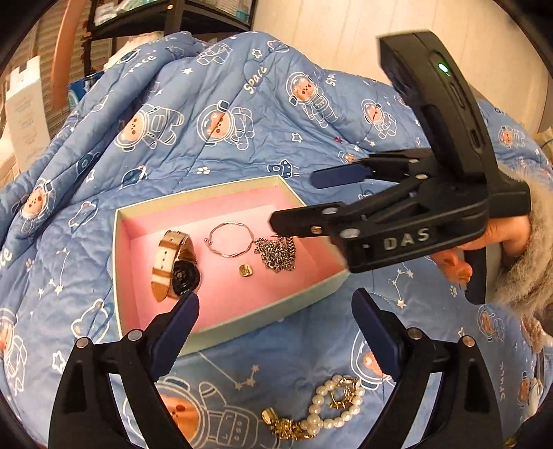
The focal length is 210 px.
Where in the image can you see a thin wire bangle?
[229,239]

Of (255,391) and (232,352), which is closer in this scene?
(255,391)

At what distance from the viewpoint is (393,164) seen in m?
0.14

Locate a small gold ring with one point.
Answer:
[245, 270]

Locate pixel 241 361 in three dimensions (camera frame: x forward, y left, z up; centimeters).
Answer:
(14.8, 2.8, -10.4)

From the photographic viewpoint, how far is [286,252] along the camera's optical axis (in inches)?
9.26

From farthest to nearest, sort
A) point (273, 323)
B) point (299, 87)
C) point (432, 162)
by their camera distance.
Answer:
point (299, 87) > point (273, 323) > point (432, 162)

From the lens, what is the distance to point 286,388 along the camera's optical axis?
13.7 cm

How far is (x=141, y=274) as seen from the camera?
18.4 cm

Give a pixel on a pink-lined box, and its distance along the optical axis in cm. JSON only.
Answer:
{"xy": [119, 221], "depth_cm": 17.3}

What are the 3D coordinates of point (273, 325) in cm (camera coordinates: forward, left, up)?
(17.5, 0.2, -8.2)

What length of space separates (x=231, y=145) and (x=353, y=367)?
355mm

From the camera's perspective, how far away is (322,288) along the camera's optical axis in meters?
0.17

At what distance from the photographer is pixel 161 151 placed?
28.4cm

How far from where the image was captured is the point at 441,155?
0.09 metres

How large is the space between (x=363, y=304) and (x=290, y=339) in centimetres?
10.0

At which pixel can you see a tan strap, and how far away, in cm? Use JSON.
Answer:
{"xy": [163, 266], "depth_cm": 14.4}

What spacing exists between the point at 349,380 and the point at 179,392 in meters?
0.14

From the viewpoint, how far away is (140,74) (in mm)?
235

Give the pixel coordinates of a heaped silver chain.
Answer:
[277, 254]

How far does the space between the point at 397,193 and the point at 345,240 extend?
0.128ft

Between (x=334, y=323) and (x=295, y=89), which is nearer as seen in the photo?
(x=334, y=323)
